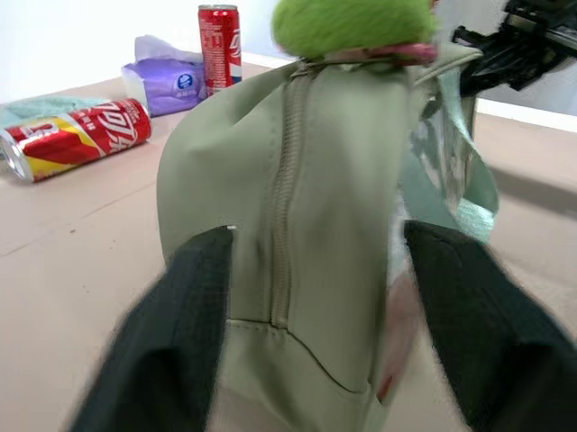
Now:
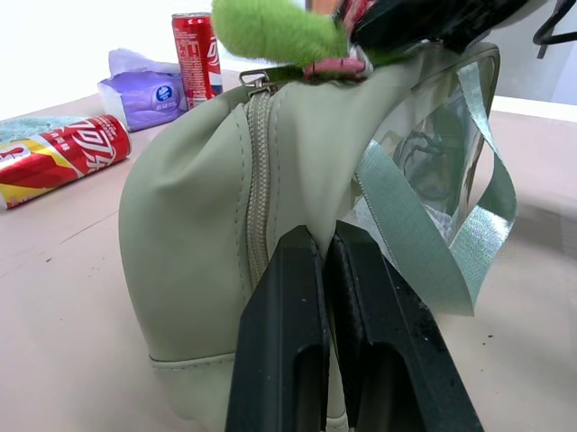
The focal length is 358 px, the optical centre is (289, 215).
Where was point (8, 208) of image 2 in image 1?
[34, 181]
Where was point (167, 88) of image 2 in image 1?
[188, 76]
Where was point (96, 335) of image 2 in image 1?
[116, 302]
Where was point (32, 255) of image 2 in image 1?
[57, 226]
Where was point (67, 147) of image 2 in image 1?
[92, 126]
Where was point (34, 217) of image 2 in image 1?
[58, 191]
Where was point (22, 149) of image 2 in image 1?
[51, 126]
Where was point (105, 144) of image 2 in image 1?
[127, 126]
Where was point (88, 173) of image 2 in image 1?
[110, 153]
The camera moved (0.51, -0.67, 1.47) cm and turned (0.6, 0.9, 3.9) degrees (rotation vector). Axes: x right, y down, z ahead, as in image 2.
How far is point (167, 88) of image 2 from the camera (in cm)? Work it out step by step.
In image 1: (188, 76)
Lens distortion: small
With the camera's turn undone = (188, 76) rotated by (-0.6, -0.9, -3.9) degrees = (173, 87)
Parallax in x = 173 - 167 = 6 px, too small to triangulate
Depth ≈ 49.5 cm
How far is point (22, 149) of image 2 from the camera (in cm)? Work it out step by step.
In image 1: (51, 126)
Lens distortion: small
With the camera's turn undone = (51, 126) rotated by (-0.6, -0.9, -3.9) degrees = (38, 146)
Parallax in x = 38 - 22 = 16 px
Pixels from centre = 38 - 289 = -251 px
Depth = (focal length * move right - pixels from centre * move ahead) / parallax = (358 * 0.51 - (-251) * 1.47) / 16 = (182.58 - (-368.97)) / 16 = 551.55 / 16 = 34.5 cm
